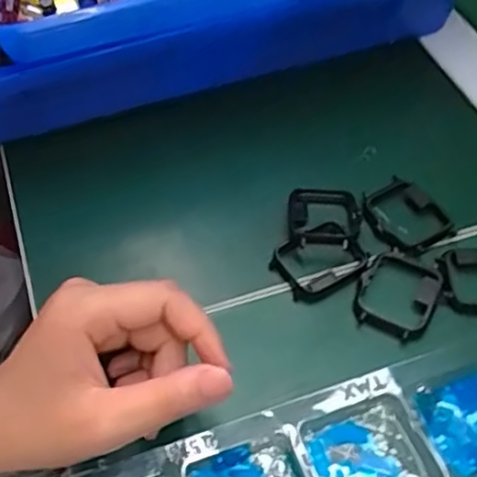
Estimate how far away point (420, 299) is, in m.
0.33
